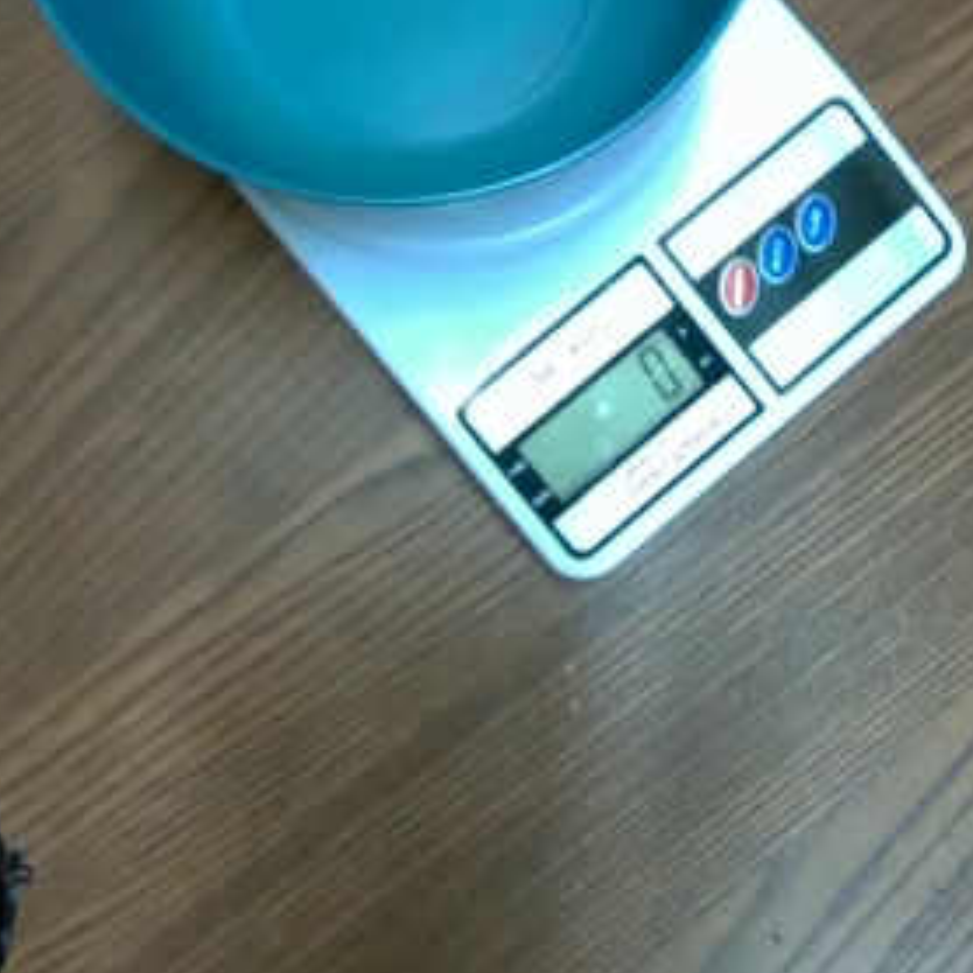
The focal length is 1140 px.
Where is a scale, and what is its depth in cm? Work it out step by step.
Position in the image: (617, 313)
Edges: (410, 392), (825, 53)
Apparent size = √((825 - 410)² + (392 - 53)²) = 536 px
Physical size ≈ 15.1 cm
Distance from the camera = focal length · physical size / apparent size = 1140 · 15.1 / 536 = 32.1 cm
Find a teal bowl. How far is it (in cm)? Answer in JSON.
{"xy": [386, 5], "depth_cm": 29.9}
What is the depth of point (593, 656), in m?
0.33
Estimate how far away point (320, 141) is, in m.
0.29
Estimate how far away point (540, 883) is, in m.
0.32
